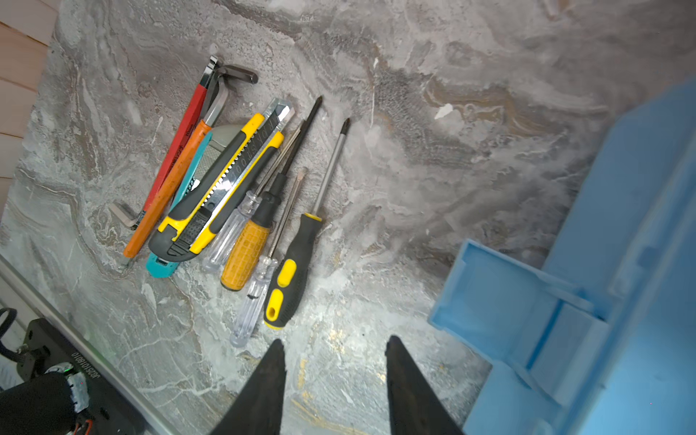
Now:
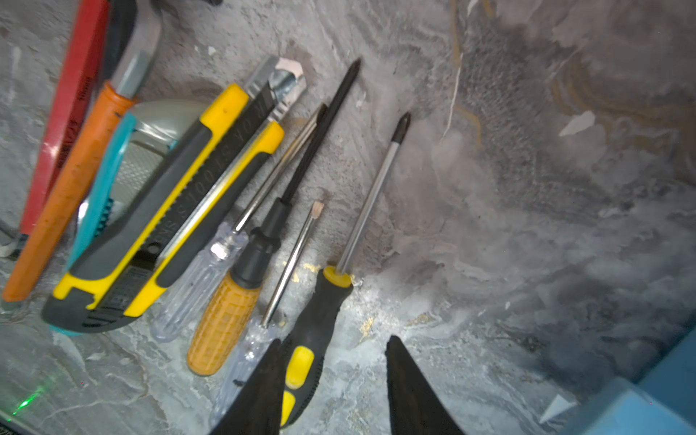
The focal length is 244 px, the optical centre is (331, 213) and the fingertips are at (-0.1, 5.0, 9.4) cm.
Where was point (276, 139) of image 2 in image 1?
[279, 140]
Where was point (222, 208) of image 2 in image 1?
[248, 182]
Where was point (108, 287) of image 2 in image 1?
[185, 226]
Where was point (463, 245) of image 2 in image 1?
[390, 192]
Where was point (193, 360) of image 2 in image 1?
[224, 276]
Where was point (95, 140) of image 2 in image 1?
[191, 148]
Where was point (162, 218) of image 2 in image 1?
[217, 186]
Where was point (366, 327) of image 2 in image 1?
[336, 259]
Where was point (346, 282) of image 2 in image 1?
[318, 218]
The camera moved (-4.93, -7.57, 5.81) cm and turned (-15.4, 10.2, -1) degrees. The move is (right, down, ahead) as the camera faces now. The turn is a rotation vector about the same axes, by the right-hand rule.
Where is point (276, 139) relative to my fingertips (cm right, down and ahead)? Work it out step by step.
Match in image 1: (279, 140)
Lens distortion: small
Without the rotation = (279, 140) rotated by (15.4, -10.2, 1) degrees = (222, 51)
Parallax in y = 51 - 139 = -88 px
Pixels from centre = 51 - 213 = -162 px
Depth = (focal length · move down - pixels from centre · move ahead) / parallax = (244 · (-7.57) - (-162) · 5.81) / (-88) = (-1847.08 - (-941.22)) / (-88) = -905.86 / (-88) = 10.3 cm
Right of the camera ≈ -2.3 cm
Down from the camera ≈ -2.9 cm
From the fingertips = (right, down, depth) - fingertips = (-2.3, -2.9, 10.3) - (-0.1, 5.0, 9.4) = (-2.2, -7.9, 0.9) cm
Is that point where the fingertips would close? no
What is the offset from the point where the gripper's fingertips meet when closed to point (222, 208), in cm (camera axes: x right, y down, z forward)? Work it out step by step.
Match in image 1: (248, 182)
Lens distortion: small
Without the rotation = (248, 182) rotated by (15.4, -10.2, 1) degrees = (188, 103)
Parallax in y = 103 - 208 = -105 px
Pixels from centre = 103 - 213 = -110 px
Depth = (focal length · move down - pixels from centre · move ahead) / parallax = (244 · (-7.57) - (-110) · 5.81) / (-105) = (-1847.08 - (-639.1)) / (-105) = -1207.98 / (-105) = 11.5 cm
Right of the camera = (x - centre x) · depth / focal length = (222 - 331) · 11.5 / 244 = -5.1 cm
Down from the camera = (y - centre y) · depth / focal length = (208 - 213) · 11.5 / 244 = -0.2 cm
From the fingertips = (right, down, depth) - fingertips = (-5.1, -0.2, 11.5) - (-0.1, 5.0, 9.4) = (-5.0, -5.2, 2.1) cm
Is that point where the fingertips would close? no
